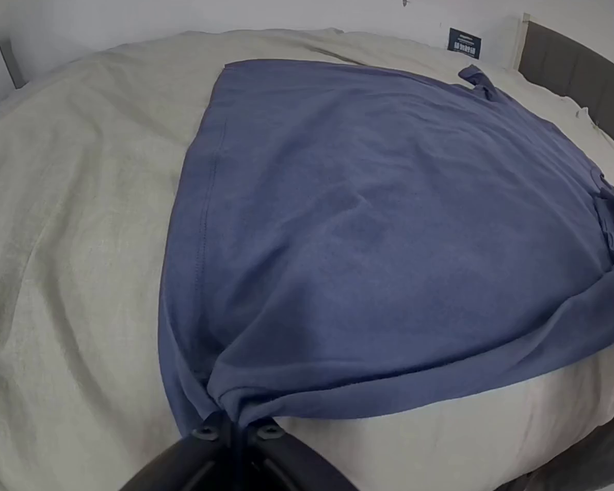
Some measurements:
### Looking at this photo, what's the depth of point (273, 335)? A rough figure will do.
13 cm or so.

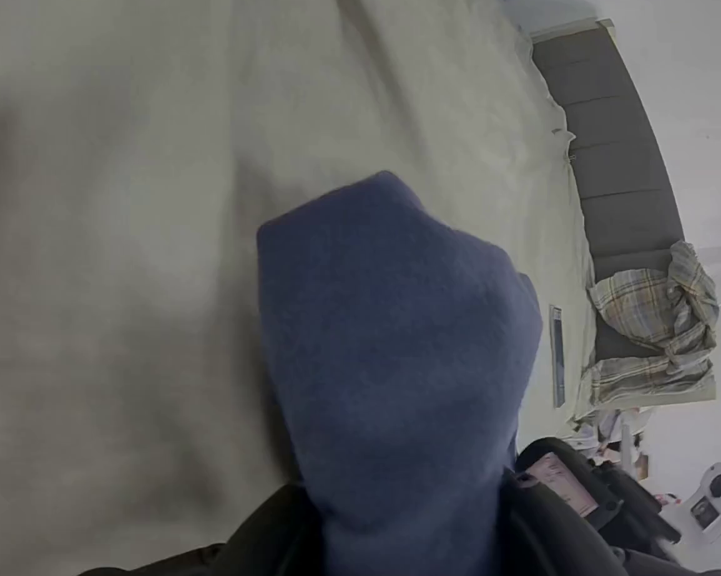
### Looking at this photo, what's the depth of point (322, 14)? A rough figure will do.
14 cm or so.

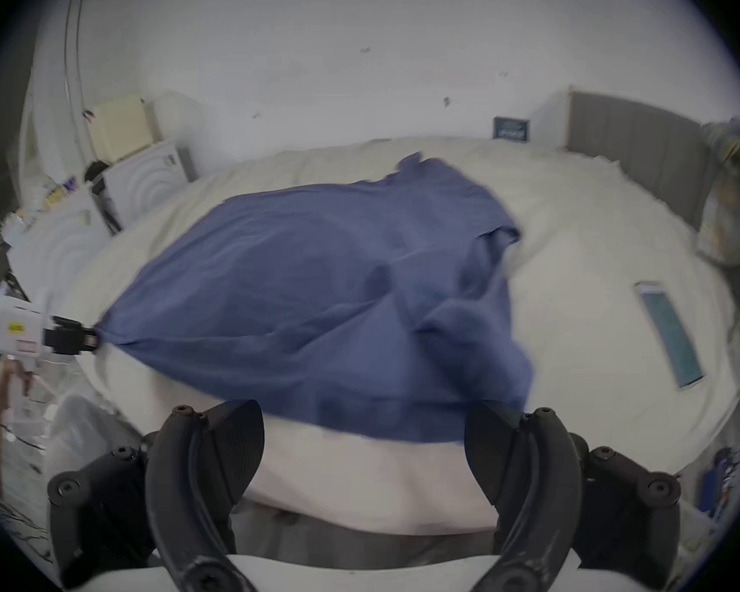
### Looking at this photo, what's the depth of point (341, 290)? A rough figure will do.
26 cm or so.

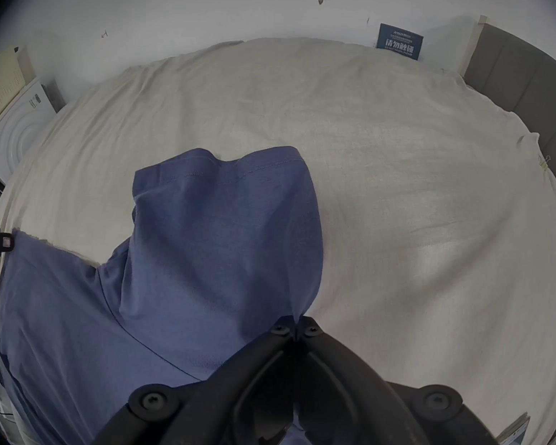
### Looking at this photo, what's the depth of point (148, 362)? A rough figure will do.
11 cm or so.

